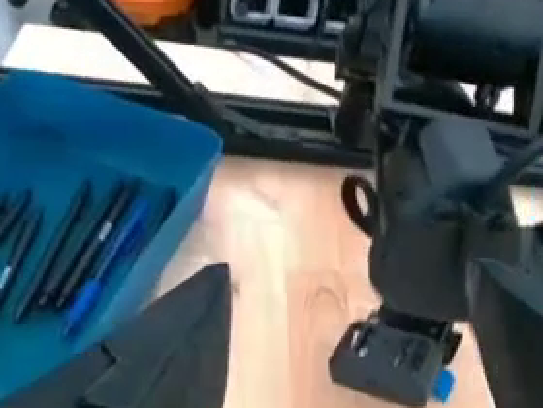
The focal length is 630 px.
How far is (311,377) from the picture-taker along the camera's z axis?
427 millimetres

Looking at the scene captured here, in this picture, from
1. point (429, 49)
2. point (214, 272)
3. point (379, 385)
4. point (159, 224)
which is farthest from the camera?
point (159, 224)

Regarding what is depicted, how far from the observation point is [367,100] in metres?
0.55

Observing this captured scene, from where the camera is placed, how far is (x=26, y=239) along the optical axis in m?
0.47

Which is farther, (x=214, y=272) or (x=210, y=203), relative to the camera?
(x=210, y=203)

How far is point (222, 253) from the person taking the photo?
49.6cm

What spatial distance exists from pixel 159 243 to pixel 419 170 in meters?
0.21

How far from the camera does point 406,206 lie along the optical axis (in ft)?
0.84

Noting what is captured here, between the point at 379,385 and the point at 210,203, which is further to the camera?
the point at 210,203

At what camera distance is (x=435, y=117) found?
28.9 cm

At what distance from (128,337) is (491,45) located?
0.837 ft

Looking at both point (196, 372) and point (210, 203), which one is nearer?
point (196, 372)

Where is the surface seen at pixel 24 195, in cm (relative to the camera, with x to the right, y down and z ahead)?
(-19.5, -0.7, 50.1)

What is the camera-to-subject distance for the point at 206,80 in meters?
0.66

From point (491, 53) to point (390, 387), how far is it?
182 mm

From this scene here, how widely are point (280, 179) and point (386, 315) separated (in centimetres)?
22.9

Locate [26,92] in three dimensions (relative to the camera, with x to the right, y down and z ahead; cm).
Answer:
(-20.3, -9.3, 52.3)

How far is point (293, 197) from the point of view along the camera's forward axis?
556 mm

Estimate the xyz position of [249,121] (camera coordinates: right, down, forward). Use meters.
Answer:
(-0.020, -0.076, 0.577)

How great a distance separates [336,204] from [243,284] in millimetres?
127

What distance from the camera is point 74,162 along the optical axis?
1.763ft

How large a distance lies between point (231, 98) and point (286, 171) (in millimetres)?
102

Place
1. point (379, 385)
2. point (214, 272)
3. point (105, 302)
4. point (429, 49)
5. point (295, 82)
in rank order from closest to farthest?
point (214, 272) → point (429, 49) → point (379, 385) → point (105, 302) → point (295, 82)
